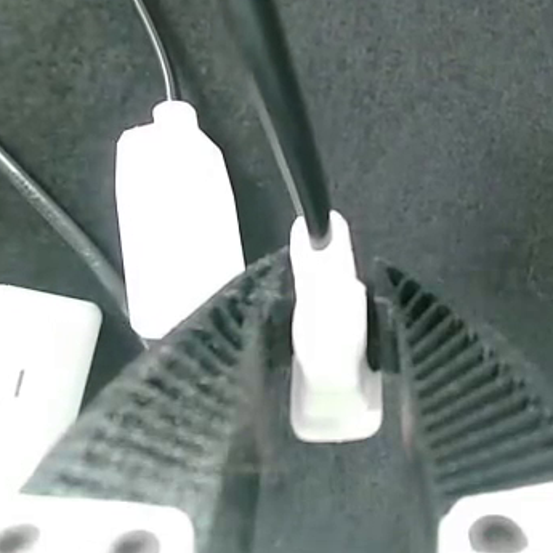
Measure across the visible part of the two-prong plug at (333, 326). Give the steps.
Physical size ≈ 1.2 cm
Edge pixels: (292, 326), (366, 326)
Size in pixels = 366 - 292 = 74 px
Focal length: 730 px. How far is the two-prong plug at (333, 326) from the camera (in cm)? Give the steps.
Depth = focal length * physical size / size in pixels = 730 * 1.2 / 74 = 11.8 cm
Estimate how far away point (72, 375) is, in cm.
17.0
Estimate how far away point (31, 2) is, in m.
0.200
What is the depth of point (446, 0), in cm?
19.2
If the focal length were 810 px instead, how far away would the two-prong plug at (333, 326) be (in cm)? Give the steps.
Depth = focal length * physical size / size in pixels = 810 * 1.2 / 74 = 13.1 cm
